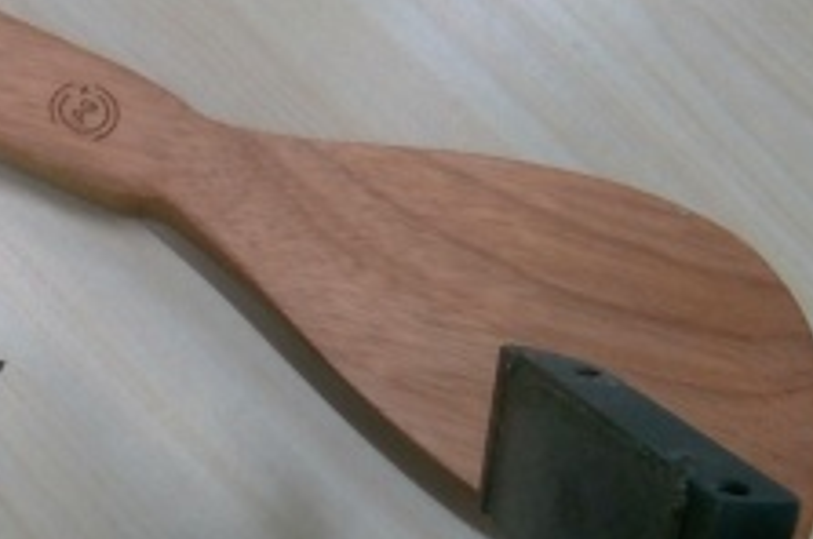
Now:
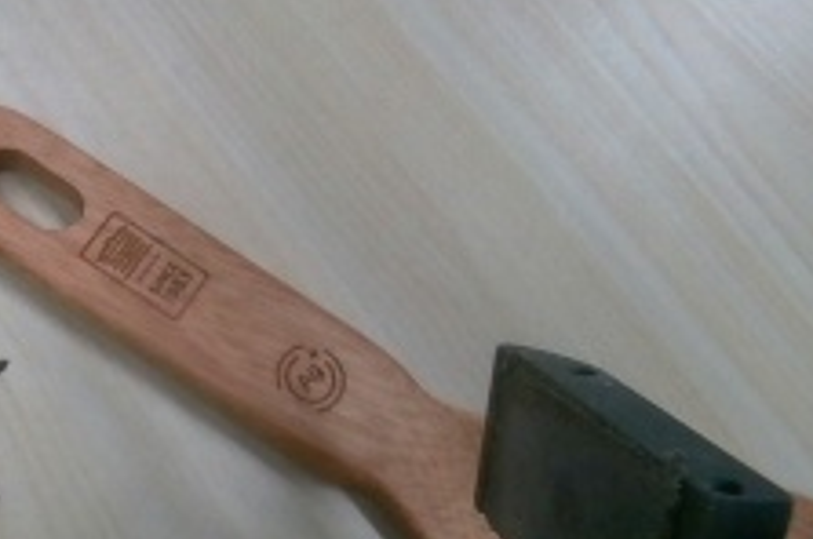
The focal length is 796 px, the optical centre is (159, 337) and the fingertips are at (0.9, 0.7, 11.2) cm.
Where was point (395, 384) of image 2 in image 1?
[167, 108]
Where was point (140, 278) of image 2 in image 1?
out of view
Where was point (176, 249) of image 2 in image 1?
out of view
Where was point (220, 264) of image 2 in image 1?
out of view
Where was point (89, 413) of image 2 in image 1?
out of view
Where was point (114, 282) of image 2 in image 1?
out of view
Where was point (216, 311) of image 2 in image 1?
out of view
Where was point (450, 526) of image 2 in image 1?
[238, 226]
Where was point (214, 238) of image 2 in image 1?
out of view
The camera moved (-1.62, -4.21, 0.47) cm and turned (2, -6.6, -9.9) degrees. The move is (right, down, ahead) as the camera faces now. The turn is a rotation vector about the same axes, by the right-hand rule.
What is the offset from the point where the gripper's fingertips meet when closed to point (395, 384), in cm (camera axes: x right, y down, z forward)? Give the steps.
In image 1: (167, 108)
Lens distortion: small
With the camera's turn undone = (167, 108) rotated by (-2, 6.6, 9.9) degrees = (295, 148)
Shift in y = 148 - 384 = -236 px
Pixels from centre = 148 - 337 = -189 px
Depth = (focal length * move down - pixels from centre * move ahead) / shift = (796 * (-4.21) - (-189) * 0.47) / (-236) = (-3351.16 - (-88.83)) / (-236) = -3262.33 / (-236) = 13.8 cm
Right of the camera = (x - centre x) * depth / focal length = (395 - 159) * 13.8 / 796 = 4.1 cm
Down from the camera = (y - centre y) * depth / focal length = (384 - 337) * 13.8 / 796 = 0.8 cm
Offset = (right, down, depth) - fingertips = (4.1, 0.8, 13.8) - (0.9, 0.7, 11.2) = (3.2, 0.1, 2.6) cm
If I closed now, would that point be between the fingertips? no
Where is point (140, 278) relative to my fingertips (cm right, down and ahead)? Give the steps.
In image 1: out of view, so can't triangulate
Depth by eye ~ 13.9 cm
Right of the camera = (x - centre x) * depth / focal length = (140 - 159) * 13.9 / 796 = -0.3 cm
Down from the camera = (y - centre y) * depth / focal length = (278 - 337) * 13.9 / 796 = -1.0 cm
Offset = (right, down, depth) - fingertips = (-0.3, -1.0, 13.9) - (0.9, 0.7, 11.2) = (-1.2, -1.7, 2.7) cm
If I closed now, would that point be between the fingertips? no
